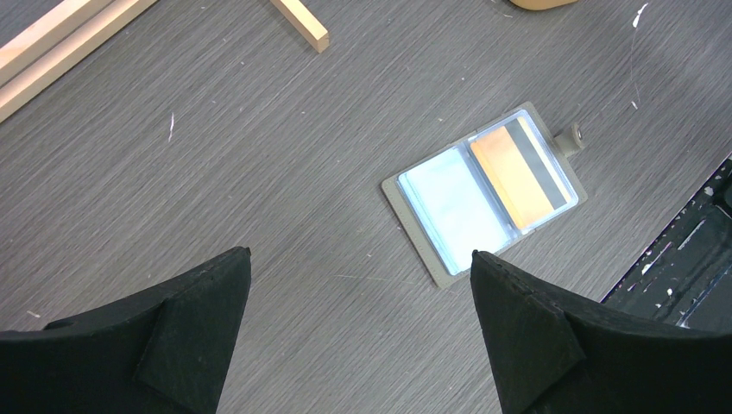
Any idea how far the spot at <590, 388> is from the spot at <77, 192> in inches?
14.9

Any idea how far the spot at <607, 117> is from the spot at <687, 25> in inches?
5.0

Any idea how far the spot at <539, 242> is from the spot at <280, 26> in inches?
11.9

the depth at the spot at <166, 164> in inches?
12.5

